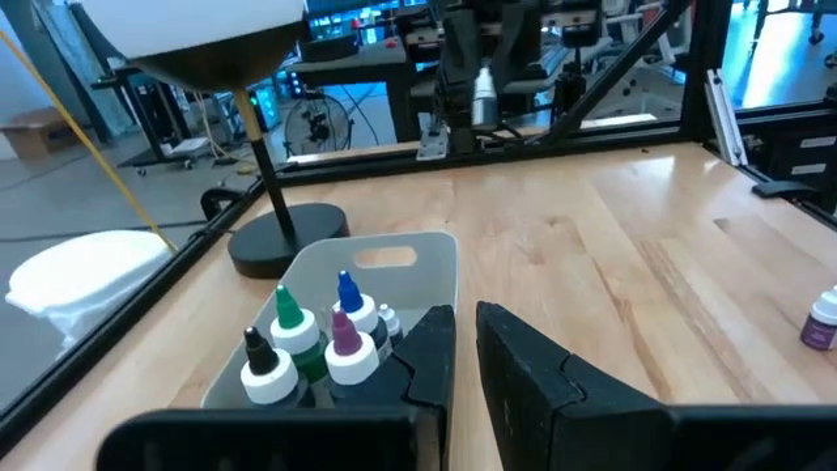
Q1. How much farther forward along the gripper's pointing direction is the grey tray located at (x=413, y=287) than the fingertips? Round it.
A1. about 26 centimetres

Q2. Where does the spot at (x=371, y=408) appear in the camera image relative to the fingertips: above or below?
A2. below

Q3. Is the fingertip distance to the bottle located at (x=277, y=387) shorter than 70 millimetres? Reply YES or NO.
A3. NO

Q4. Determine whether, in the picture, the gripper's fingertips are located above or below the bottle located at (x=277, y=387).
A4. above

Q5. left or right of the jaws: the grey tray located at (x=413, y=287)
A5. left

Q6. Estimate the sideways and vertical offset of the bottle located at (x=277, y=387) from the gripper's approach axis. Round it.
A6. left 9 centimetres, then down 9 centimetres

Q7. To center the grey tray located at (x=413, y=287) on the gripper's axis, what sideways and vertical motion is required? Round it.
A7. left 2 centimetres, then down 12 centimetres

